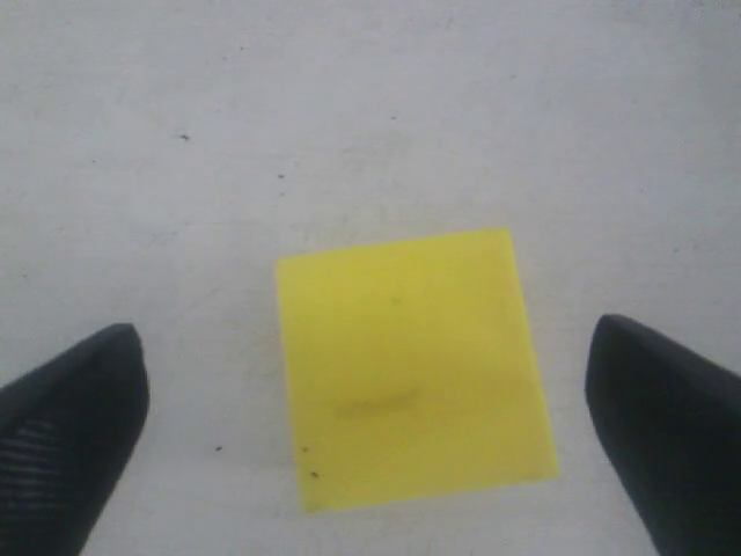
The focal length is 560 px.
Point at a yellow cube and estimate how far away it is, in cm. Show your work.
Position in the image: (415, 393)
Opposite edges: (395, 243), (431, 494)
Apparent size = sqrt((431 - 395)^2 + (494 - 243)^2) = 254 px
Actual size ≈ 6.2 cm
Depth = focal length * actual size / apparent size = 560 * 6.2 / 254 = 13.7 cm
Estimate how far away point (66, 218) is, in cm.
21.3
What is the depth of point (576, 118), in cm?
21.9
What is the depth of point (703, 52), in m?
0.225
